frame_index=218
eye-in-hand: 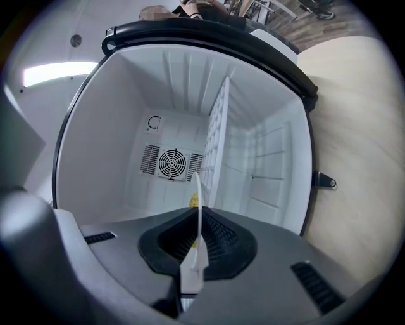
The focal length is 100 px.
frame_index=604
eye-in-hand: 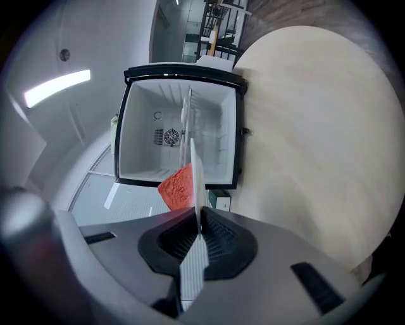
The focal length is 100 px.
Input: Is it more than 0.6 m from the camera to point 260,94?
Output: nope
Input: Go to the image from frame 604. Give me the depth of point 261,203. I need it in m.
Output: ~0.245 m
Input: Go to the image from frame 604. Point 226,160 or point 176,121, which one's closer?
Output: point 226,160
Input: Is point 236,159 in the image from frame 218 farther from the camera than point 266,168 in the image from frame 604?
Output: yep
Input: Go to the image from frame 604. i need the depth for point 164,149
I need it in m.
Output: ~0.506 m
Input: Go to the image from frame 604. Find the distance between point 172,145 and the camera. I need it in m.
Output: ~0.510 m
